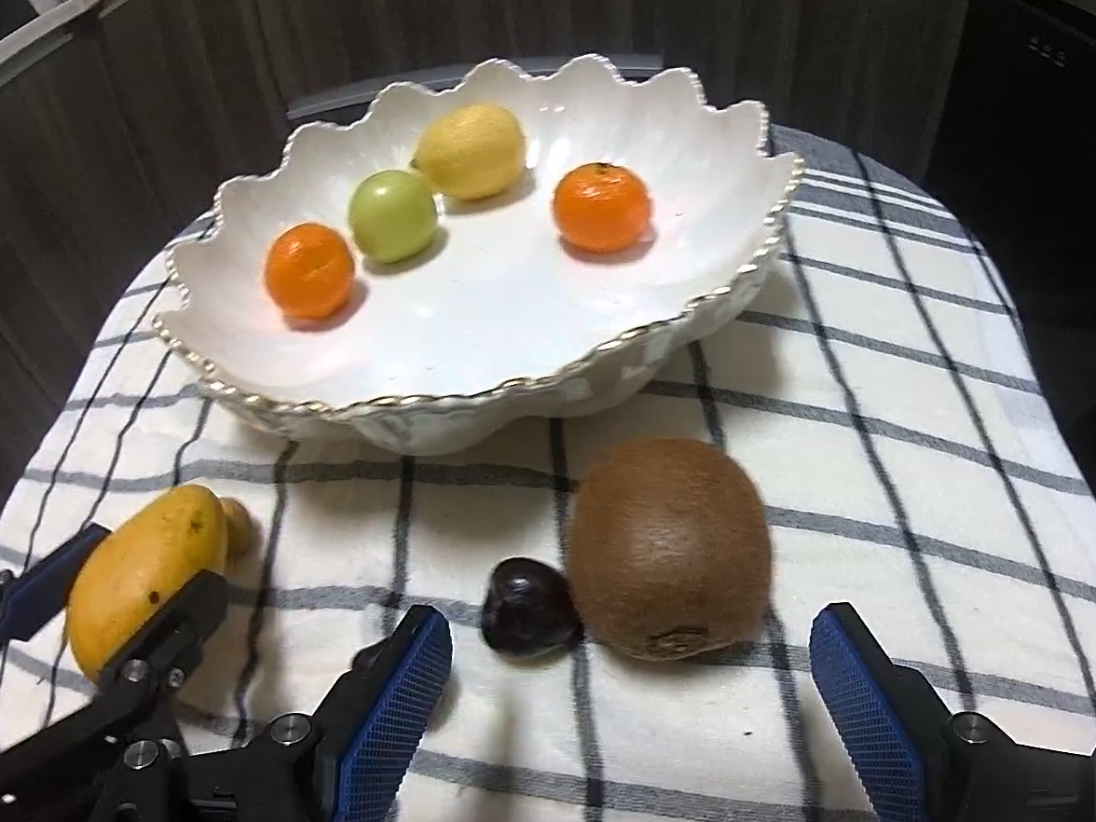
Q1. With x increasing rightward, is the step dx from the small tan fruit at pixel 240,527 to the image centre positive?
A. no B. yes
A1. B

Q2. Suppose the robot is aiming for the small tan fruit at pixel 240,527 but is positioned above the brown kiwi by mistake. To fix this, should it move left or right?
A. left B. right
A2. A

